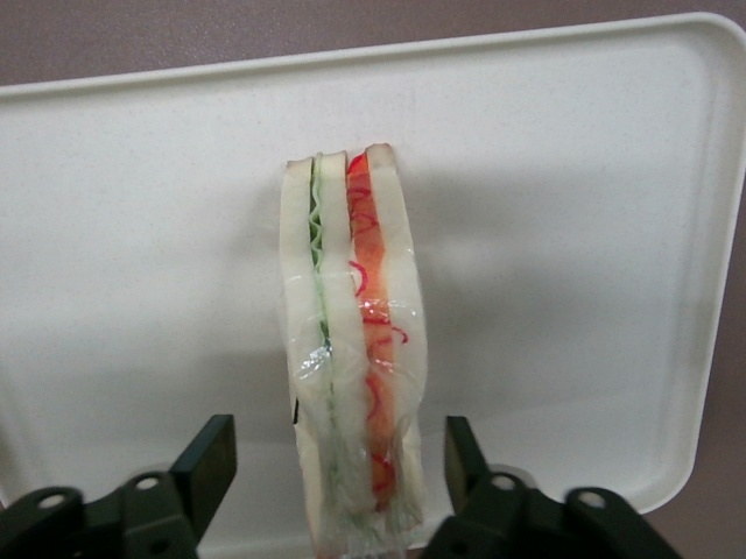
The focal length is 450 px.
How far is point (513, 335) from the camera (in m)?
0.234
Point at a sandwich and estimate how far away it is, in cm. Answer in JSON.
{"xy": [350, 349], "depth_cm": 13.8}
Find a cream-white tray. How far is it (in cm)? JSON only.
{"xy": [561, 210], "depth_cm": 21.3}
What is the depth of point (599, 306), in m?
0.232
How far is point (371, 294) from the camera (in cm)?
14.2
